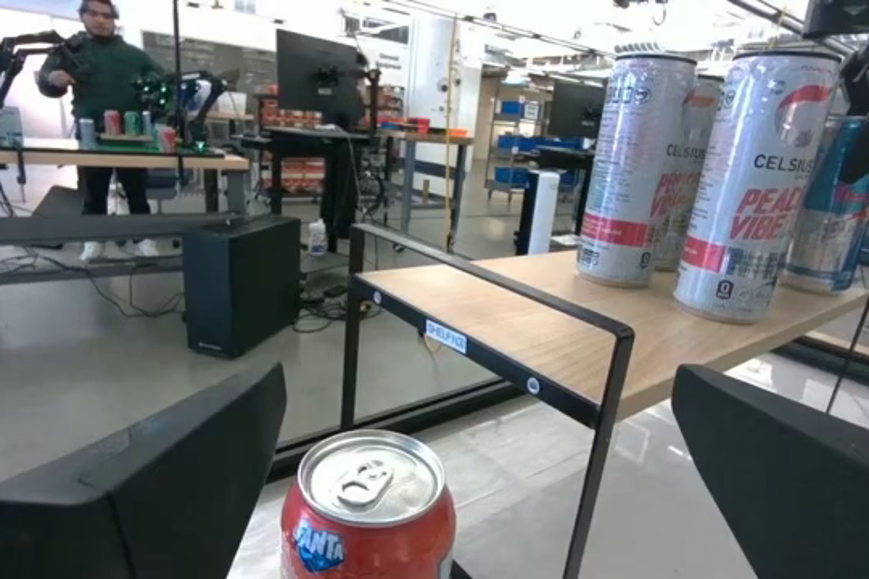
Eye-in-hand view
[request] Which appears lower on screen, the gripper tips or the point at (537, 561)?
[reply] the point at (537, 561)
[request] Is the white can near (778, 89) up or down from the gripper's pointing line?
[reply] up
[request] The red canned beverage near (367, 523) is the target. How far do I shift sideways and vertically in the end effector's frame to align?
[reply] left 32 mm, then down 73 mm
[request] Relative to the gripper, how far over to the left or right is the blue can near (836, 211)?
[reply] right 304 mm
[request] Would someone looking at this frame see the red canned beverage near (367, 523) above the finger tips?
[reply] no
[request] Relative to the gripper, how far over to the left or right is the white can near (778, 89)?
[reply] right 182 mm
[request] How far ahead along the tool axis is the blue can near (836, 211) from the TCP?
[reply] approx. 308 mm
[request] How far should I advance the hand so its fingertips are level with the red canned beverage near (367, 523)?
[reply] approx. 37 mm
